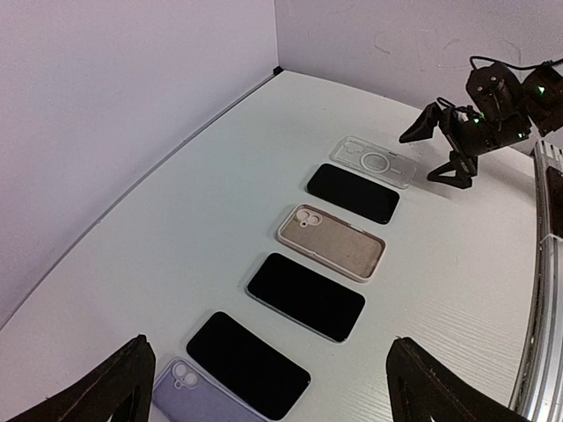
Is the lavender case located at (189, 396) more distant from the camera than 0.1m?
Yes

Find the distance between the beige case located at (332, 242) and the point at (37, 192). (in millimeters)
Approx. 475mm

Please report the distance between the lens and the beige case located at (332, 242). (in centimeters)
Approx. 42.5cm

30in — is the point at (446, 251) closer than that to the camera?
Yes

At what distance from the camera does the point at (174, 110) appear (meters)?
Approx. 0.580m

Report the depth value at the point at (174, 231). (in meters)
Approx. 0.463m

